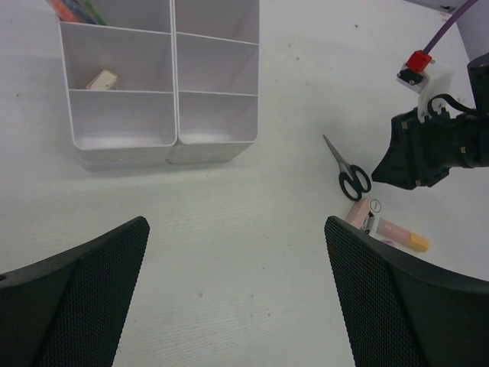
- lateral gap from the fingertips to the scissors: right by 17.7 cm
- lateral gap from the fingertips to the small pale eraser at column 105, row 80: left by 13.9 cm
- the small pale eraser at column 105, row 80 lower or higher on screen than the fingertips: higher
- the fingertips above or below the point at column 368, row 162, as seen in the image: below
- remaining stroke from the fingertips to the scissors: 25.1 cm
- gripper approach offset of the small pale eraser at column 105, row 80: 20.6 cm
